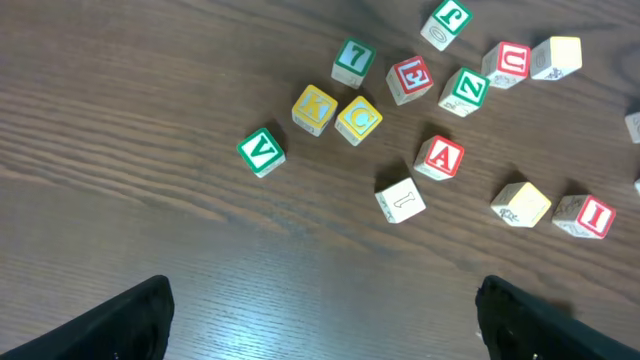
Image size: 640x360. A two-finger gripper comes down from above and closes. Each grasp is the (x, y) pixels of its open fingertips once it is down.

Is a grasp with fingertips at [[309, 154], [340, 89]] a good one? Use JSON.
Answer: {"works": true}

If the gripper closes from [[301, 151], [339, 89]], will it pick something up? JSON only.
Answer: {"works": true}

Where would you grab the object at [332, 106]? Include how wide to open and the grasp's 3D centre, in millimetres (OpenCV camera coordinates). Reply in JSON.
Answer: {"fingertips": [[294, 148], [333, 84]], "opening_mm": 72, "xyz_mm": [-8, -61, 304]}

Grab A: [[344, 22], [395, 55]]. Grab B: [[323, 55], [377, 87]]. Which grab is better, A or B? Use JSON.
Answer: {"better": "B", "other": "misses"}

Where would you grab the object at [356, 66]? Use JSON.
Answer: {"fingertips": [[327, 56], [375, 81]]}

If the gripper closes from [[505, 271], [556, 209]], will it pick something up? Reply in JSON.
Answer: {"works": false, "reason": "finger_hits_object"}

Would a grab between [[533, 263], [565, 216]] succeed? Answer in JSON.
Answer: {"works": false, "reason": "finger_hits_object"}

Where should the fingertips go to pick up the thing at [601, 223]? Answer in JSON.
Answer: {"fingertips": [[563, 189], [583, 244]]}

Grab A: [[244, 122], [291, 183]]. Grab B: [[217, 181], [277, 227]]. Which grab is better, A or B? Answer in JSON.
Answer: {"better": "A", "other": "misses"}

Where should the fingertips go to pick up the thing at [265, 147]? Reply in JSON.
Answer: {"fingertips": [[240, 172], [286, 139]]}

